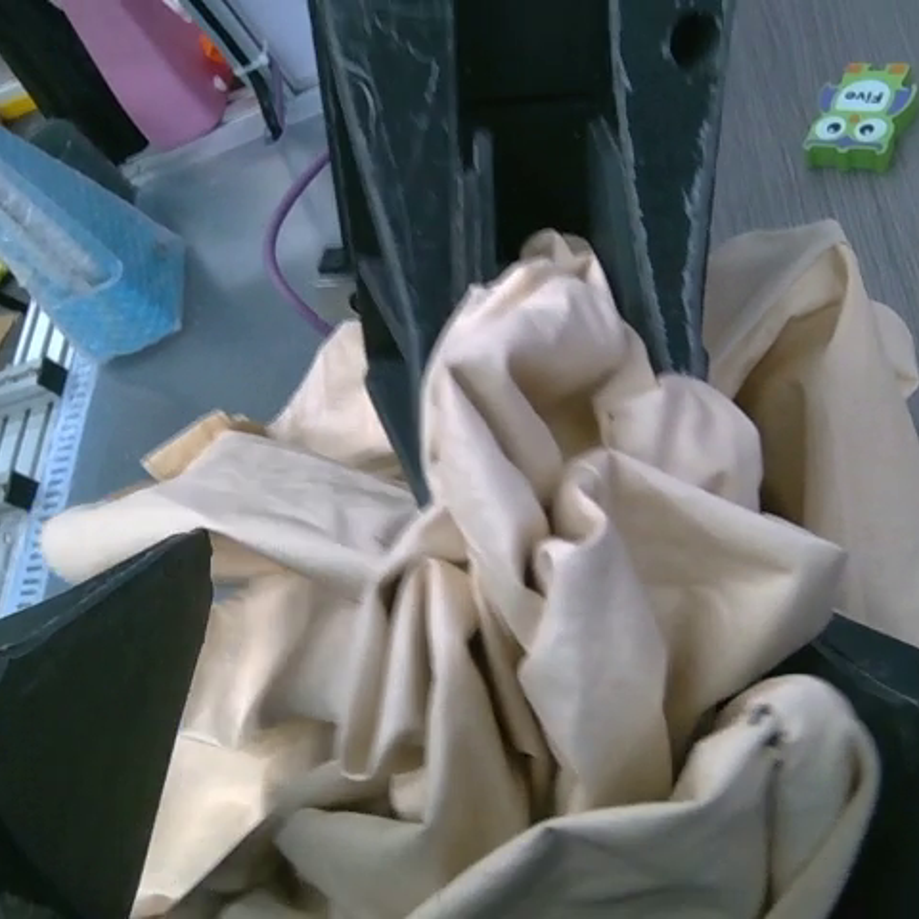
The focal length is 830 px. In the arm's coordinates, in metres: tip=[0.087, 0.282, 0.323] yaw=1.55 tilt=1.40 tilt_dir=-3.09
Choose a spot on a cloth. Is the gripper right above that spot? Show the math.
Cloth: pixel (493, 741)
Spot straight below the gripper: (718, 781)
Offset right in the image ≈ 0.026 m (measured in the arm's xy plane; from this camera angle, the point appears left of the landing spot)
Offset up in the image ≈ -0.041 m (measured in the arm's xy plane; from this camera angle, the point appears above the landing spot)
Image right, in the arm's axes = (cos(yaw), sin(yaw)) = (cos(1.55), sin(1.55)) = (0.021, 1.000)
Image up, in the arm's axes = (-sin(yaw), cos(yaw)) = (-1.000, 0.021)
Move = offset right × image right + offset up × image up = 0.026 × (0.021, 1.000) + (-0.041) × (-1.000, 0.021) = (0.042, 0.025) m
New position = tip + move = (0.087, 0.282) + (0.042, 0.025) = (0.129, 0.307) m
Distance to move = √(0.042² + 0.025²) = 0.049 m
Lined up (within 0.02 m)? 0.049 ≥ 0.02, so no
